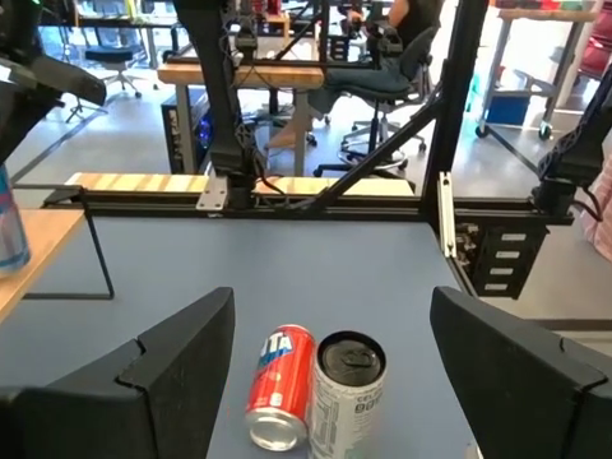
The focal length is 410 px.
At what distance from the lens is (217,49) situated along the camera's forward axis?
1.928ft

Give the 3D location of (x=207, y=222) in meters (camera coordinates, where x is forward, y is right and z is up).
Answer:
(0.744, -0.180, 0.013)

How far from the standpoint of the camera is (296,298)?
585mm

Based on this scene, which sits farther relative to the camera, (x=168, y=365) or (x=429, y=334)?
(x=429, y=334)

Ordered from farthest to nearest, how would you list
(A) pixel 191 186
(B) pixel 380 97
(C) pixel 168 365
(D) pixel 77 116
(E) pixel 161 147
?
1. (D) pixel 77 116
2. (E) pixel 161 147
3. (B) pixel 380 97
4. (A) pixel 191 186
5. (C) pixel 168 365

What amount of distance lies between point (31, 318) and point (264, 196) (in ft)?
1.39

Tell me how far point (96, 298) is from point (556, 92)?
3.71m

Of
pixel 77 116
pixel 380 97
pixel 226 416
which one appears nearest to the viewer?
pixel 226 416

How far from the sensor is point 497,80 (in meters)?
3.35

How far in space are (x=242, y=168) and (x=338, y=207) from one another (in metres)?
0.20

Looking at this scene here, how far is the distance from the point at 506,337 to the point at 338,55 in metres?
2.07

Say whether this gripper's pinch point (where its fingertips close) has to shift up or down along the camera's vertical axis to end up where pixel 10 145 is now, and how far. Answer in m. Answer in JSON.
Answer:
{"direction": "up", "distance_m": 0.087}

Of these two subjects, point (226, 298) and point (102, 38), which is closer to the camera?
point (226, 298)

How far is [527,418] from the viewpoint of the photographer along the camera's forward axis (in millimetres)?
70

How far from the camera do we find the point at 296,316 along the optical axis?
55.6 cm

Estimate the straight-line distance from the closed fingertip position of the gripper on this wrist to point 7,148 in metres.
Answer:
0.34

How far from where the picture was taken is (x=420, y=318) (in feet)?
1.86

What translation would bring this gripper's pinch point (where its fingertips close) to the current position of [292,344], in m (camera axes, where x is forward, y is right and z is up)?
(0.322, -0.022, -0.101)

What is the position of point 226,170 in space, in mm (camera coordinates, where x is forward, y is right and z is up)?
(727, -141, 104)

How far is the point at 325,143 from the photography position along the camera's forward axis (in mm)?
2769

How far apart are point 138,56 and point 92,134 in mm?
852

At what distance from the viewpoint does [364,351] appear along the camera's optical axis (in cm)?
32.0

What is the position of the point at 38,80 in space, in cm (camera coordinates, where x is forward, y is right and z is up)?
(30.8, -20.5, 11.4)

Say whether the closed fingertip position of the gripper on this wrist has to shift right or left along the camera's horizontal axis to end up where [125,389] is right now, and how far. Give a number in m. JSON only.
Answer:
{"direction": "left", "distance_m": 0.032}

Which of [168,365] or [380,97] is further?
[380,97]

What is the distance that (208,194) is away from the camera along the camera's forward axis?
76.1cm

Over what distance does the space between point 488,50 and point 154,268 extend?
10.970ft
